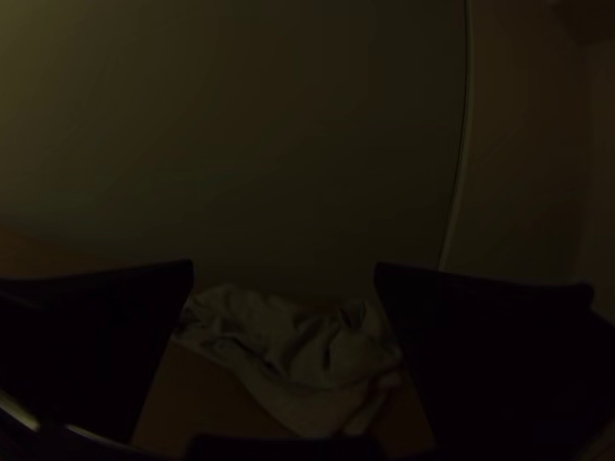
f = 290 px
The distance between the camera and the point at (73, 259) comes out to 427 mm.
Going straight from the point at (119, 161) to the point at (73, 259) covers 219 mm.
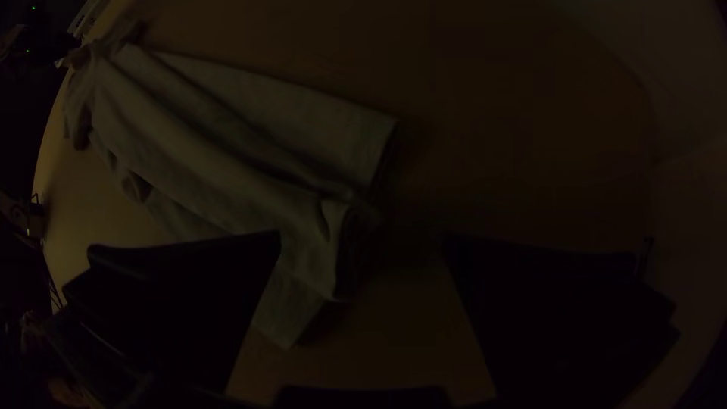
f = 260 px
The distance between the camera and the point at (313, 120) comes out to 175 mm.
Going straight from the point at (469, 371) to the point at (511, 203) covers 131 mm.
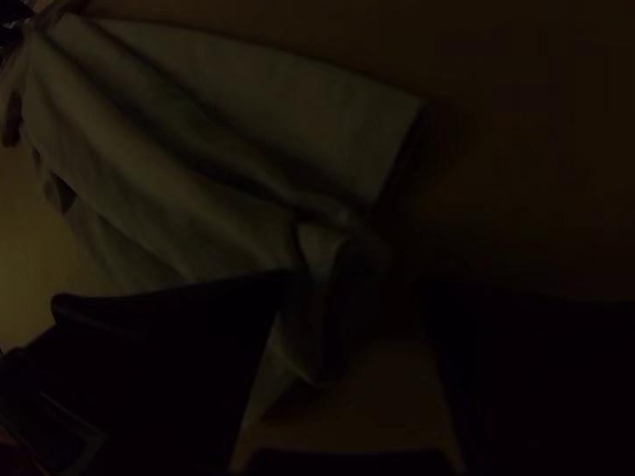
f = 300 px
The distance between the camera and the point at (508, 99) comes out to 110 mm.
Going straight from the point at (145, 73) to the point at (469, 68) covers 186 mm.
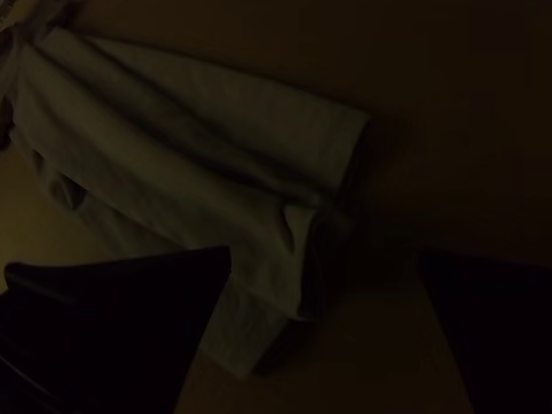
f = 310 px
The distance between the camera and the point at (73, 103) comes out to 217 mm.
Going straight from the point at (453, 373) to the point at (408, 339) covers 42 mm.
